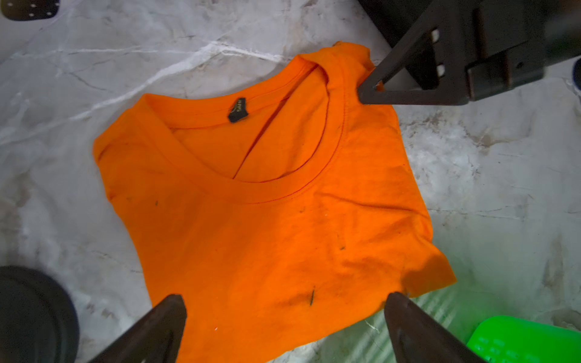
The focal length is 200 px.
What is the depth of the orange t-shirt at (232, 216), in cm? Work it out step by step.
Physical size ≈ 24.1 cm
Edge pixels: (138, 256), (403, 145)
Size in pixels = √((403 − 138)² + (256 − 145)²) = 287 px
Distance from the camera = focal length × physical size / size in pixels = 200 × 24.1 / 287 = 16.8 cm
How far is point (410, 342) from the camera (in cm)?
7.9
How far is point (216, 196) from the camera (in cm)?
16.9
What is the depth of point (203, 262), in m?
0.162
